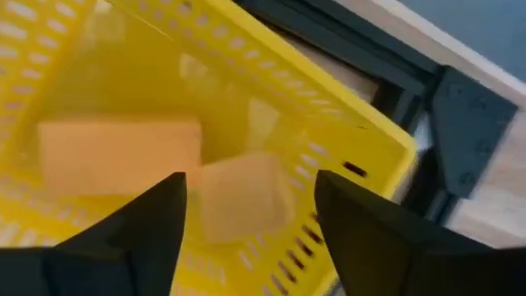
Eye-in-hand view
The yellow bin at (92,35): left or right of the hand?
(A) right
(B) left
(B) left

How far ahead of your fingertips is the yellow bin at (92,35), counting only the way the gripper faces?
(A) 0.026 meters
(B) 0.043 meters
(B) 0.043 meters

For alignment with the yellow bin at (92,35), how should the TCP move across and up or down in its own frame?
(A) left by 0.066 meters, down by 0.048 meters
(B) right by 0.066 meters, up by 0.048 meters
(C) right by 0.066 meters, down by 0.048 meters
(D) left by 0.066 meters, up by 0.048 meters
(D) left by 0.066 meters, up by 0.048 meters

